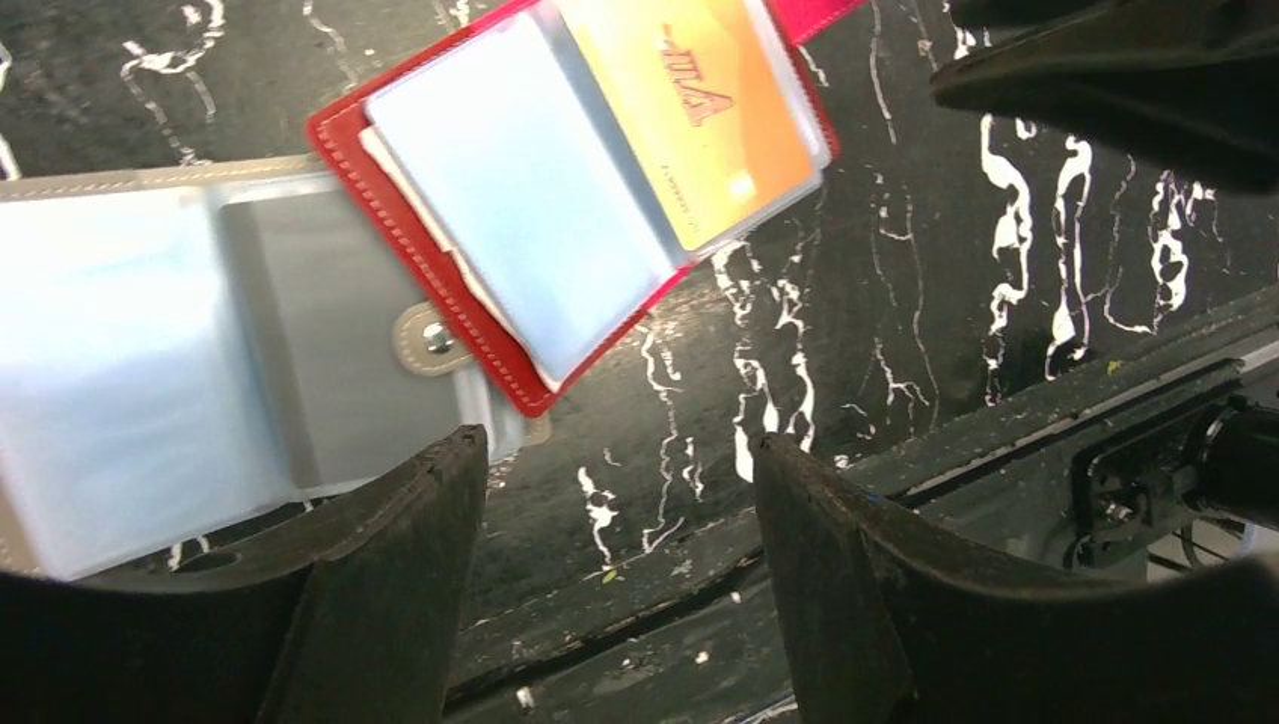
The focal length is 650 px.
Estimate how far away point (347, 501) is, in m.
0.100
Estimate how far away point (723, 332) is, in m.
0.252
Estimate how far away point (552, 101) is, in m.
0.197
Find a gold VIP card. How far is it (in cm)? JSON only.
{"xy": [673, 52], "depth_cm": 20.4}
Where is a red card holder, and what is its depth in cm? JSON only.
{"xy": [340, 121], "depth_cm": 16.7}
